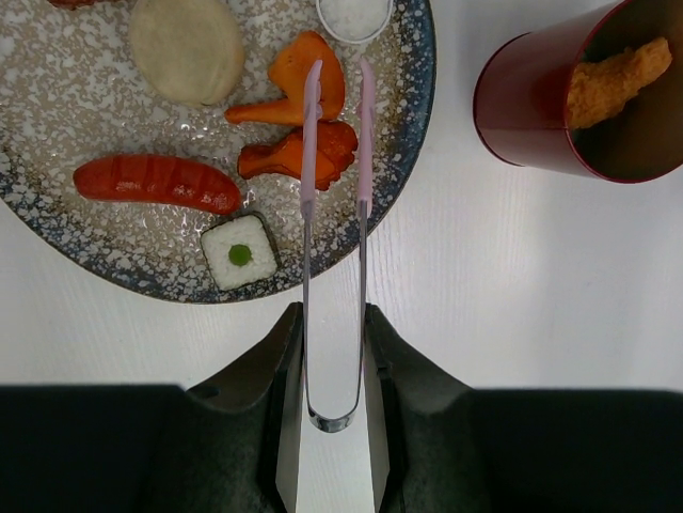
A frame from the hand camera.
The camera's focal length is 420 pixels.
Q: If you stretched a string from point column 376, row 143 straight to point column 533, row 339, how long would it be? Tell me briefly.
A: Estimated: 20.8 cm.
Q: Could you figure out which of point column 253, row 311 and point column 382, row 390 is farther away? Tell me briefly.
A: point column 253, row 311
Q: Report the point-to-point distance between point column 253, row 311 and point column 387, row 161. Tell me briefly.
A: Close to 14.2 cm.
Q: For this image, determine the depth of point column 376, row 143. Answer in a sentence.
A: The camera is 26.8 cm from point column 376, row 143.
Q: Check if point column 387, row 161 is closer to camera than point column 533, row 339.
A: Yes
